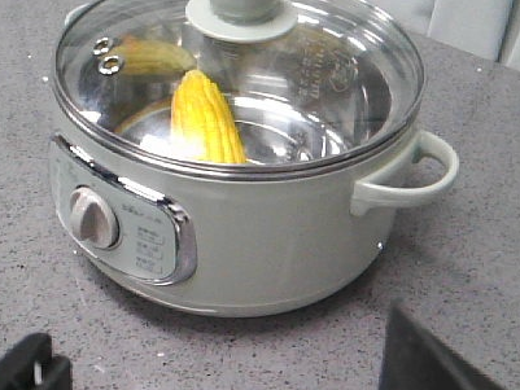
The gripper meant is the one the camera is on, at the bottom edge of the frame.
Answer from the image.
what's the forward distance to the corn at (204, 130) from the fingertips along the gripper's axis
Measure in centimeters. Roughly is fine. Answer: 33 centimeters.
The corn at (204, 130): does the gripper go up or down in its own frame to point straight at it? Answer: Down.
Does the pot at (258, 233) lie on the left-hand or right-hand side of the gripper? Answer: Right.
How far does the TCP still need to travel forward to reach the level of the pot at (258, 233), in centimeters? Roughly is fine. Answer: 23 centimeters.
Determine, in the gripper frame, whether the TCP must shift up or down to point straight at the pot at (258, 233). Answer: Down.
